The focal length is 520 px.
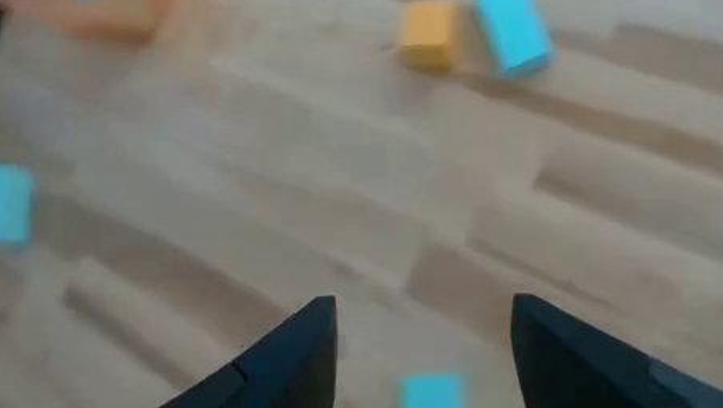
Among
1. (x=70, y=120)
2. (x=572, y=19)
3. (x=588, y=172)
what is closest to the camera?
(x=588, y=172)

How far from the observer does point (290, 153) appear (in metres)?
0.370

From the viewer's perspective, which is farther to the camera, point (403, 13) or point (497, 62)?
point (403, 13)

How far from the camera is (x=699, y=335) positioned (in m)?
0.261

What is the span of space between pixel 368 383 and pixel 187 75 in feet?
0.904

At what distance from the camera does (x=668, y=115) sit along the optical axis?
0.290 m

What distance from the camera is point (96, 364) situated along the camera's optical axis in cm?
38.8

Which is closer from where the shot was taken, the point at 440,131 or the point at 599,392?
the point at 599,392

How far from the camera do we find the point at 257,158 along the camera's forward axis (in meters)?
0.379

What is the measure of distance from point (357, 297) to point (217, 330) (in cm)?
10.6

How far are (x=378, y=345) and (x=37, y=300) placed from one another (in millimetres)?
292

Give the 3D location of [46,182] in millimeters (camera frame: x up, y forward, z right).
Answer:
(18, 445, -266)

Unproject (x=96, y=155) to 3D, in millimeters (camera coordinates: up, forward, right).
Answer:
(40, 433, -218)

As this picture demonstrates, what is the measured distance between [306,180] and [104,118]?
20.0cm

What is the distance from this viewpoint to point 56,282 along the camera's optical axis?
1.372 ft

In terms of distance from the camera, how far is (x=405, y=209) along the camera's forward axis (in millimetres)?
332

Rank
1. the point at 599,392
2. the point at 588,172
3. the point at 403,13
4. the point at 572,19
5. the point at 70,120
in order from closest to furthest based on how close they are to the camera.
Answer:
the point at 599,392, the point at 588,172, the point at 572,19, the point at 403,13, the point at 70,120

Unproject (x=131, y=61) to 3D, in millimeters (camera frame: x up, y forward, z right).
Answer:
(119, 442, -192)

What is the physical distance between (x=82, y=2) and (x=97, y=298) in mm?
223

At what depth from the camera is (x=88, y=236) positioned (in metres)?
0.417

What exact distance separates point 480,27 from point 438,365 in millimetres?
218

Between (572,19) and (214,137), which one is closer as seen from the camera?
(572,19)

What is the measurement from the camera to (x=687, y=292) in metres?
0.267
